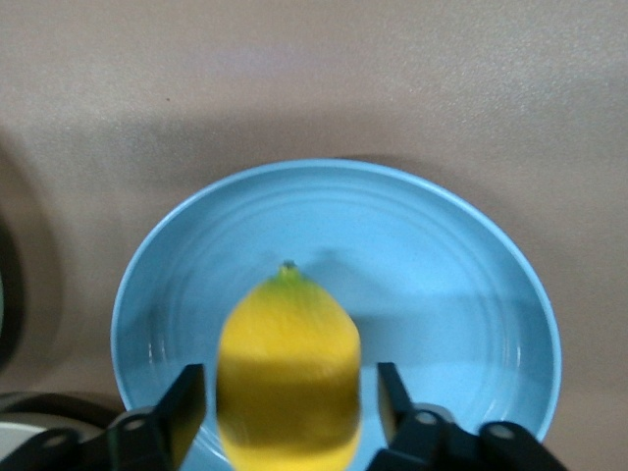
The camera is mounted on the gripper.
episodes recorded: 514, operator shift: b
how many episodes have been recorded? 514 episodes
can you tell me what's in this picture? a yellow lemon-like fruit with a greenish tip sits over a round blue plate on a beige surface, with black gripper fingers on either side of it.
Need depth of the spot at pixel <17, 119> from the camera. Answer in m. 0.18m.
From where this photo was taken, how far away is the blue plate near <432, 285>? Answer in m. 0.17m.
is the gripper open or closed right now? it's open
